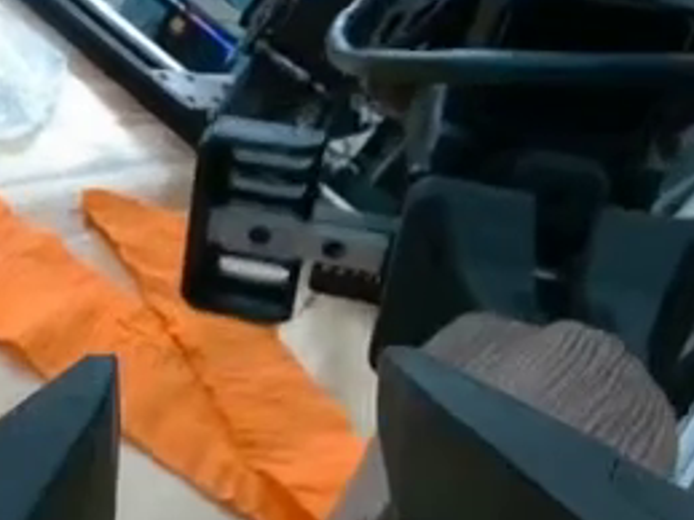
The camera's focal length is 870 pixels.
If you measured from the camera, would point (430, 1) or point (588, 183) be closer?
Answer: point (588, 183)
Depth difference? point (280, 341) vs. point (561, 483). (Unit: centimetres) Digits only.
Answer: 43
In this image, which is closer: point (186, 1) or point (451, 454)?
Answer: point (451, 454)
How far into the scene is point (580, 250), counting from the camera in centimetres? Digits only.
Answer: 23
